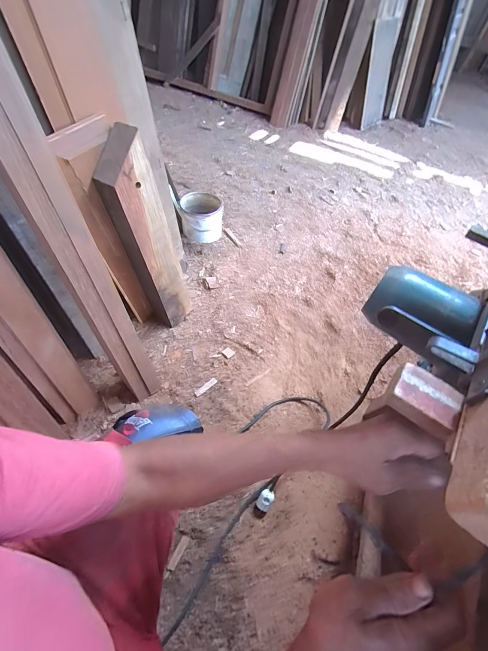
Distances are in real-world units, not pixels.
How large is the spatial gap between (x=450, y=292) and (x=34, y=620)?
1.549 feet

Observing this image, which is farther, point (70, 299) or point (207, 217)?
point (207, 217)

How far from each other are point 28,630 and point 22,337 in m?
0.567

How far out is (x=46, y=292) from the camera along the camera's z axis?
785 millimetres

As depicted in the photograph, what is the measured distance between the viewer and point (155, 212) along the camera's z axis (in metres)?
0.841

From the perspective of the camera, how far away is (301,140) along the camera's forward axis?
7.723 ft

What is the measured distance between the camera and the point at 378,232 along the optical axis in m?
1.631

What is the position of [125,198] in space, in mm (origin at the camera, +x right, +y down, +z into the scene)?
(-283, -303, 737)

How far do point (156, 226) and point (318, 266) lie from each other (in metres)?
0.793

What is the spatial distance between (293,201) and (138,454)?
1.709 metres

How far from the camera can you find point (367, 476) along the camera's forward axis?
0.319 meters

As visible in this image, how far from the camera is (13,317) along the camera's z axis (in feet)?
2.092

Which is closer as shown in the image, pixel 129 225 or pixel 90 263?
pixel 90 263

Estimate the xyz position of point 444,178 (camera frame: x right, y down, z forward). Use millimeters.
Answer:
(1400, -1021, 2114)

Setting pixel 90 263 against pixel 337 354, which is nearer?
pixel 90 263

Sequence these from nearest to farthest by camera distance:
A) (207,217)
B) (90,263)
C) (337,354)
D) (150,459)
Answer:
(150,459) < (90,263) < (337,354) < (207,217)

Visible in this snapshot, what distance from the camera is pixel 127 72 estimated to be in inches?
27.73

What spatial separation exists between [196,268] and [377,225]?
41.32 inches

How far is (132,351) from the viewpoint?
784 mm

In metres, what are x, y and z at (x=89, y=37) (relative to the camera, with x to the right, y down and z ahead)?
(-0.276, -0.518, 0.557)

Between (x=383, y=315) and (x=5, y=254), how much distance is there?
67.9 centimetres

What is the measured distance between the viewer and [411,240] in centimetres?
155.8

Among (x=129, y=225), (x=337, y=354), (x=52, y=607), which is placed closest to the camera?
(x=52, y=607)
